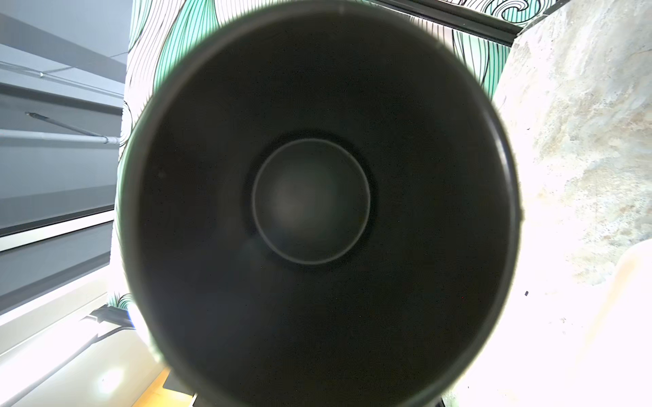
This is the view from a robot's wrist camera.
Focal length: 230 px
- Please give distance of the point at <515, 303> from the point at <314, 337>.
A) 86.0 centimeters
B) 39.3 centimeters
- B
- Tell me how far into the scene the point at <495, 100> sits, measured from the camera.
A) 53.2 centimeters
B) 33.5 centimeters
- A
- Of the point at <570, 225> and the point at <513, 21>, which is a longer way from the camera?
A) the point at <513, 21>
B) the point at <570, 225>
- A
- distance from camera to the point at <539, 69>?
A) 68.2 centimeters
B) 16.7 centimeters
C) 42.6 centimeters
D) 26.7 centimeters
- C
- closest to cam between the point at <589, 49> and the point at <314, 337>?
A) the point at <589, 49>
B) the point at <314, 337>
- B
- I'd like to know the distance between the point at <589, 49> and the point at <513, 21>.
A) 26.2 centimeters
B) 13.0 centimeters
C) 52.8 centimeters
D) 6.5 centimeters
- A
- the depth at the point at <515, 303>?
A) 155.3 centimeters
B) 34.1 centimeters
C) 72.8 centimeters
- B
